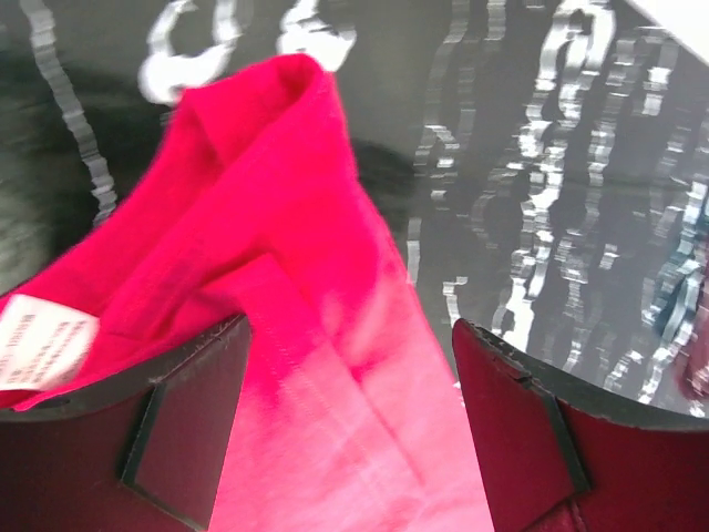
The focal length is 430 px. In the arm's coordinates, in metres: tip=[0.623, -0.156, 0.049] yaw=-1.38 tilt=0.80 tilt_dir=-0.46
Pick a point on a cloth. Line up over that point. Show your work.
Cloth: at (249, 218)
Going straight down, the gripper lands at: (335, 316)
Error right in the image ≈ -0.029 m
Error up in the image ≈ 0.038 m
Image right, in the arm's axes = (cos(yaw), sin(yaw)) = (cos(-1.38), sin(-1.38)) = (0.190, -0.982)
Image up, in the arm's axes = (-sin(yaw), cos(yaw)) = (0.982, 0.190)
Move = error right · image right + error up · image up = -0.029 · (0.190, -0.982) + 0.038 · (0.982, 0.190) = (0.032, 0.036) m
New position = tip + move = (0.623, -0.156) + (0.032, 0.036) = (0.655, -0.120) m
Length of the move = √(0.032² + 0.036²) = 0.048 m
Lined up before the move (within 0.02 m)? 0.048 ≥ 0.02, so no
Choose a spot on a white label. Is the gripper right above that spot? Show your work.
White label: at (48, 337)
Going straight down, the gripper lands at: (335, 316)
Error right in the image ≈ -0.086 m
Error up in the image ≈ 0.009 m, after correcting for the viewing angle (in raw pixels, the point is below the landing spot)
Image right, in the arm's axes = (cos(yaw), sin(yaw)) = (cos(-1.38), sin(-1.38)) = (0.190, -0.982)
Image up, in the arm's axes = (-sin(yaw), cos(yaw)) = (0.982, 0.190)
Move = error right · image right + error up · image up = -0.086 · (0.190, -0.982) + 0.009 · (0.982, 0.190) = (-0.008, 0.086) m
New position = tip + move = (0.623, -0.156) + (-0.008, 0.086) = (0.615, -0.070) m
Length of the move = √((-0.008)² + 0.086²) = 0.086 m
Lined up (within 0.02 m)? 0.086 ≥ 0.02, so no
